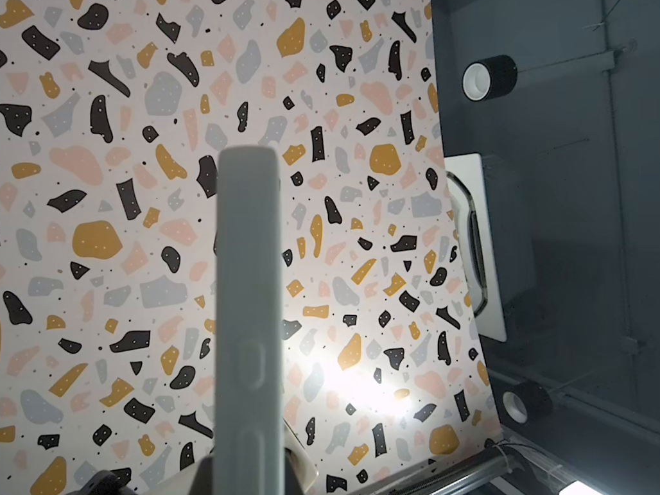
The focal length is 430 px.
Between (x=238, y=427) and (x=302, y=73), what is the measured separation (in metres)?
0.69

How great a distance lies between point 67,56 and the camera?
51.1 centimetres

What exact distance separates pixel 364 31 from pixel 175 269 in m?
0.47

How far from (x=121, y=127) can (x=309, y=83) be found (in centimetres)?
30.4

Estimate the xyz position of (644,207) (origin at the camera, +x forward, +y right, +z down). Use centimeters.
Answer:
(265.5, 159.0, -20.6)

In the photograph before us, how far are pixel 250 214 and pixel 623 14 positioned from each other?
9.631ft

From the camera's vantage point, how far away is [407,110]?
801 mm

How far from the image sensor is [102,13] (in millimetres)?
525

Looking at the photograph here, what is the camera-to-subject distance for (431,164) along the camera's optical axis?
0.85 meters

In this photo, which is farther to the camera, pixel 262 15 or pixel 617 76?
pixel 617 76

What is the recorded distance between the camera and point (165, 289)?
2.019ft

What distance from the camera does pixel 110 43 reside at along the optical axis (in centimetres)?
53.6

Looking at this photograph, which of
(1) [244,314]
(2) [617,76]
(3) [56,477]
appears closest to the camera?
(1) [244,314]

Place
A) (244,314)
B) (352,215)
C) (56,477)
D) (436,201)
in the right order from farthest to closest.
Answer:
(436,201) > (352,215) > (56,477) > (244,314)

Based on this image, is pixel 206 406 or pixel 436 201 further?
pixel 436 201

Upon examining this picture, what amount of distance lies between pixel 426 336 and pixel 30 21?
31.56 inches

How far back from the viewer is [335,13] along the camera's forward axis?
0.69m

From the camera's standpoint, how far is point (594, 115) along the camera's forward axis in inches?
105.20

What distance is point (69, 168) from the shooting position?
1.736 feet

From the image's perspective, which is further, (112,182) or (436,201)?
(436,201)

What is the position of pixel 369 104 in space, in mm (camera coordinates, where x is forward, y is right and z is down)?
(760, 60, -228)

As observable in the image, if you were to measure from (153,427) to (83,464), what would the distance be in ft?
0.35

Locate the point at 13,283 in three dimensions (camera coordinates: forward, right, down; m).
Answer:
(0.508, -0.423, 0.046)
